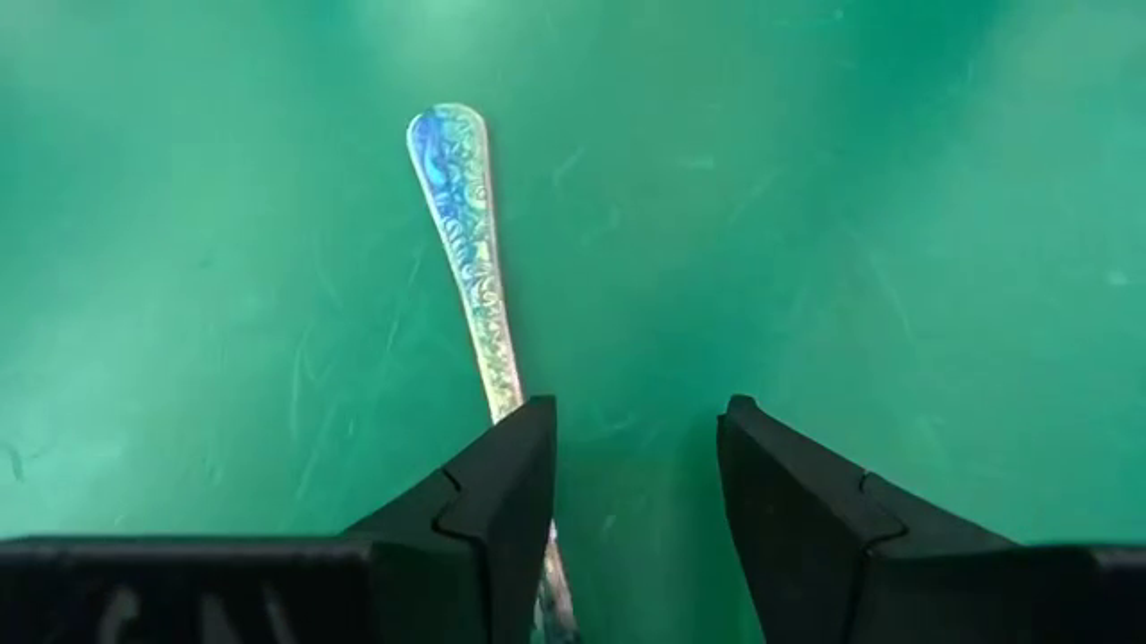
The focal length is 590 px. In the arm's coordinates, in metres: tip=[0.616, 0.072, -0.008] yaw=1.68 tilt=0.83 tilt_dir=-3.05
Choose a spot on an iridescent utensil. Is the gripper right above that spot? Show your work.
Iridescent utensil: pixel (462, 251)
Where the gripper would land: (634, 424)
Error right in the picture: about -0.034 m
Error up in the picture: about 0.033 m
Picture right, in the arm's axes = (cos(yaw), sin(yaw)) = (cos(1.68), sin(1.68)) = (-0.109, 0.994)
Picture up, in the arm's axes = (-sin(yaw), cos(yaw)) = (-0.994, -0.109)
Move = error right * picture right + error up * picture up = -0.034 * (-0.109, 0.994) + 0.033 * (-0.994, -0.109) = (-0.029, -0.037) m
Target = tip + move = (0.616, 0.072) + (-0.029, -0.037) = (0.587, 0.035) m
Length of the move = sqrt((-0.029)^2 + (-0.037)^2) = 0.047 m
Lined up (within 0.02 m)? 0.047 >= 0.02, so no
